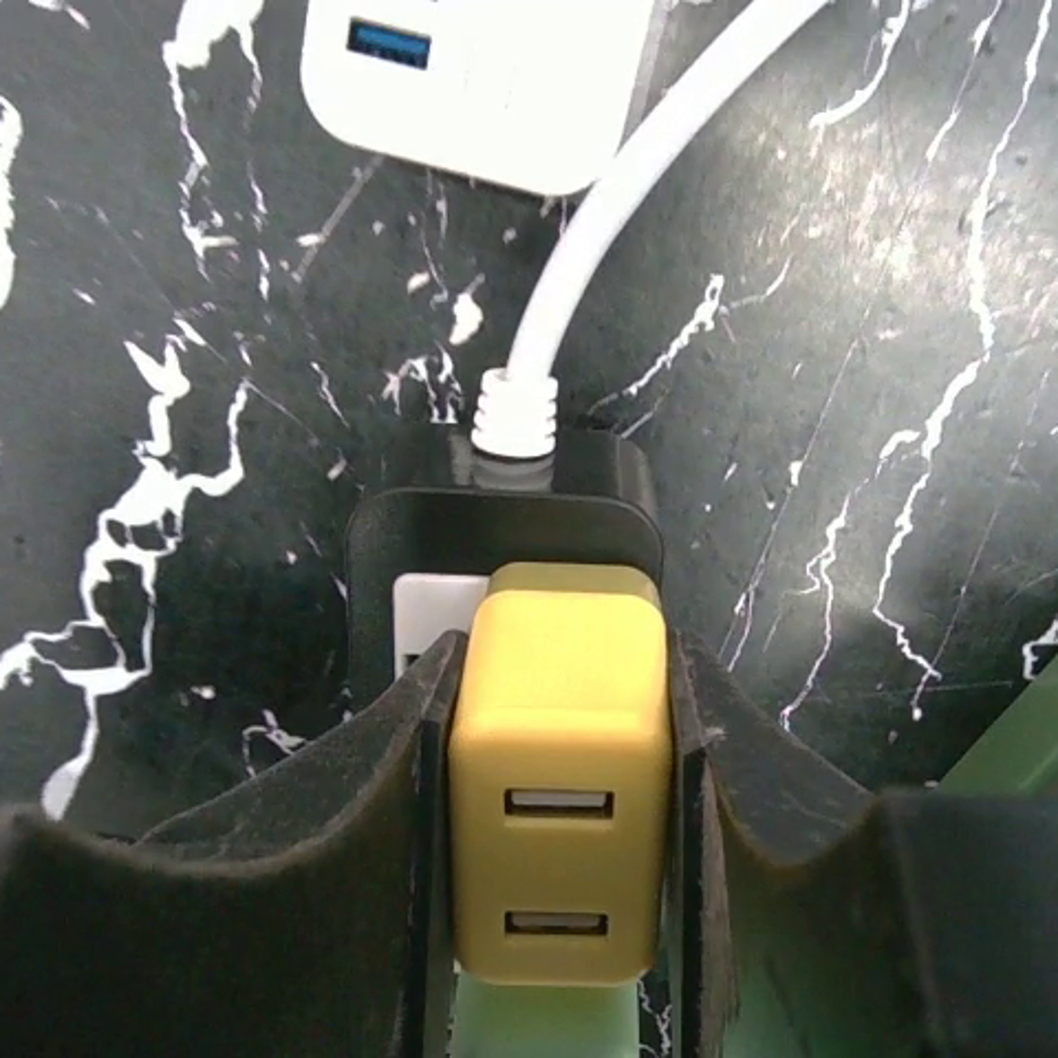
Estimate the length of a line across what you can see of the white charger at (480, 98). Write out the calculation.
Real span ≈ 5.8 cm
Edges: (307, 98), (633, 98)
Apparent span = 633 − 307 = 326 px
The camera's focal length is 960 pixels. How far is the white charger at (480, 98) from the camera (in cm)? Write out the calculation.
Distance from the camera = focal length × real span / apparent span = 960 × 5.8 / 326 = 17.1 cm
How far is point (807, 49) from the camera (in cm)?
16.3
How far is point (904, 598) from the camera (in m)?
0.19
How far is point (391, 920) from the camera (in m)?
0.09
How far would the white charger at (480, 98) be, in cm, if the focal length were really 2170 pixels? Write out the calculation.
Distance from the camera = focal length × real span / apparent span = 2170 × 5.8 / 326 = 38.6 cm
